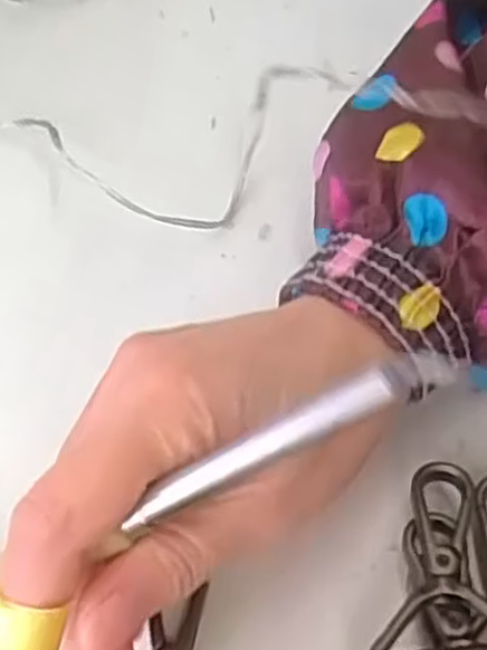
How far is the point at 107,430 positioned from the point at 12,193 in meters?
0.174

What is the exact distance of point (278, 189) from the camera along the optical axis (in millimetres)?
324

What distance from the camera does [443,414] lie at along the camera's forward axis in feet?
0.912

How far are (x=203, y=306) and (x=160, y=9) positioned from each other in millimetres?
166

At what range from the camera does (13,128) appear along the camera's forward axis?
0.345m

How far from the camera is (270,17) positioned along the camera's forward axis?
1.249 feet

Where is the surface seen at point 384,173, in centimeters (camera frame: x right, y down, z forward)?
(4.4, -4.7, 24.6)

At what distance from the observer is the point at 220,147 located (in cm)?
34.2

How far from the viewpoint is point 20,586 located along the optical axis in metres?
0.183

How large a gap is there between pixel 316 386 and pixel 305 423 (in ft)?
0.100

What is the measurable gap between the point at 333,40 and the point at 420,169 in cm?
15.3

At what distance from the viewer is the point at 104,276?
1.058 feet

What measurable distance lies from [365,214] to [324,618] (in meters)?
0.122

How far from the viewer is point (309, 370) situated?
0.711 feet

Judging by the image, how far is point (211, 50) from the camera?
37.1 cm

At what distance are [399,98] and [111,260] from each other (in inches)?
5.20

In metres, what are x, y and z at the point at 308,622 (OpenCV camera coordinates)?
(0.020, 0.087, 0.255)

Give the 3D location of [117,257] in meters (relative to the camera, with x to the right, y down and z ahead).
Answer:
(-0.049, -0.028, 0.325)
